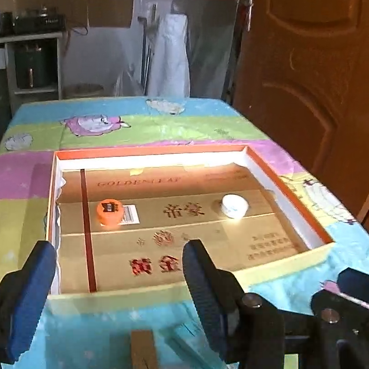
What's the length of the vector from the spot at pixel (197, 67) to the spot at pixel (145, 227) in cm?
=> 163.3 cm
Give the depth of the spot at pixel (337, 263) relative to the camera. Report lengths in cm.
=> 30.3 cm
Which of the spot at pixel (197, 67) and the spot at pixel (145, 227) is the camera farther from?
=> The spot at pixel (197, 67)
